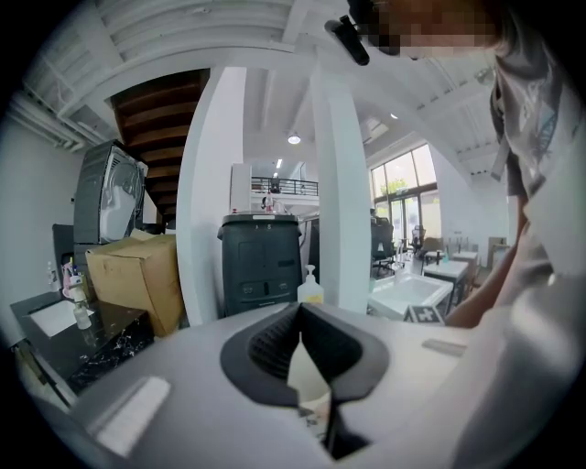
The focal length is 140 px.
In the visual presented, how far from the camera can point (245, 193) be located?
183.7cm

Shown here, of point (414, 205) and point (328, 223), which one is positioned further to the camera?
point (414, 205)

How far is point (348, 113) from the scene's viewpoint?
2.272 feet

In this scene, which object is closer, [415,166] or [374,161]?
[415,166]

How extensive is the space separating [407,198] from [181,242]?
23.401 feet

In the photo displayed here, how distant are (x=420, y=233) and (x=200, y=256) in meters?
6.10

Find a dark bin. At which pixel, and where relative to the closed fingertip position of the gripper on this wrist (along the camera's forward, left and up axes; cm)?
(260, 262), offset (74.9, 23.8, -13.0)

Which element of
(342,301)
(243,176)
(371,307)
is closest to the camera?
(342,301)

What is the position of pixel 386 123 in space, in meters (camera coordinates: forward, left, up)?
(3.984, -3.570, 4.380)

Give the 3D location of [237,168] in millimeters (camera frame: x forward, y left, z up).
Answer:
(1795, 849, 952)

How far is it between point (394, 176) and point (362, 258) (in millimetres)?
6970

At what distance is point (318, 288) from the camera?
0.54 metres

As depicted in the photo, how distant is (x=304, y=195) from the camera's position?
6248 millimetres

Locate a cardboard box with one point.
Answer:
(138,276)

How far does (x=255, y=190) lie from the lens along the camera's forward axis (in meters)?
5.74

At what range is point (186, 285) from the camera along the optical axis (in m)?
0.65

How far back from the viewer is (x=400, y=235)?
5.33m

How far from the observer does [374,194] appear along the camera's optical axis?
668.6cm

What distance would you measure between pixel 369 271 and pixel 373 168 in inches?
306.87
